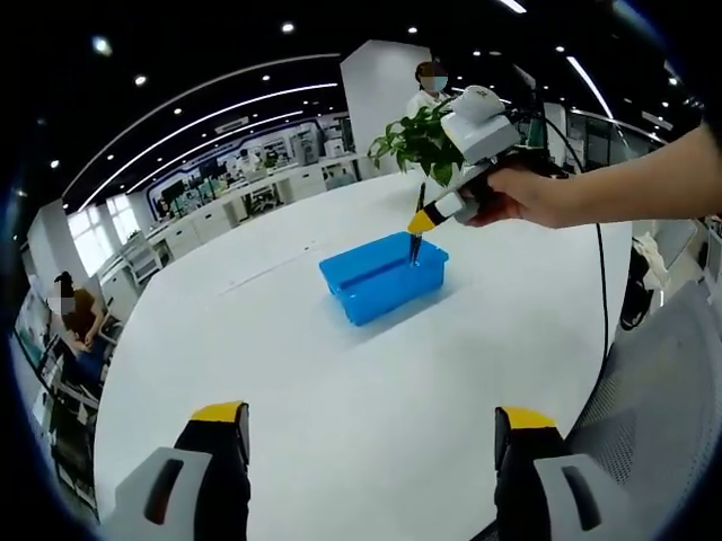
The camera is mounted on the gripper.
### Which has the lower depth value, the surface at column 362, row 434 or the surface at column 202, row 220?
Of the surface at column 362, row 434 and the surface at column 202, row 220, the one in front from the camera's view is the surface at column 362, row 434.

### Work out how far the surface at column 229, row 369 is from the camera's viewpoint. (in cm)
The z-distance from the camera to the surface at column 229, row 369 is 28.7 cm.

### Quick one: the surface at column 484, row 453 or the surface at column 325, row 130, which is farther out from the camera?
Comparing the surface at column 325, row 130 with the surface at column 484, row 453, the object at greater depth is the surface at column 325, row 130.

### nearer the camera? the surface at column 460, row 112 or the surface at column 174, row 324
The nearer to the camera, of the surface at column 460, row 112 and the surface at column 174, row 324, is the surface at column 460, row 112.

